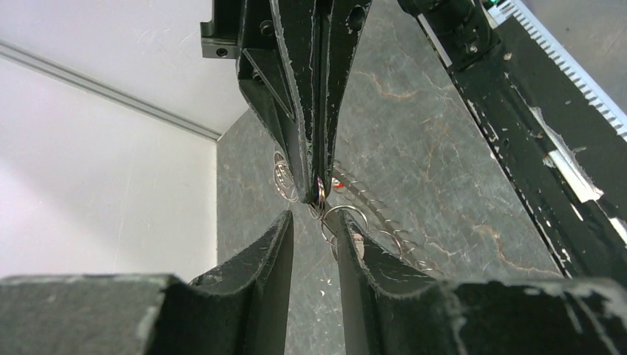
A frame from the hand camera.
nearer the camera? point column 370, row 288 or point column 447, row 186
Point column 370, row 288.
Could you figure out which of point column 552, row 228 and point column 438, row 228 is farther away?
Point column 438, row 228.
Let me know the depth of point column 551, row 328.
About 0.031m.
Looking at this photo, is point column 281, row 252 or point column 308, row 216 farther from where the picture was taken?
Point column 308, row 216.
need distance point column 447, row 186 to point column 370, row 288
About 0.440m.
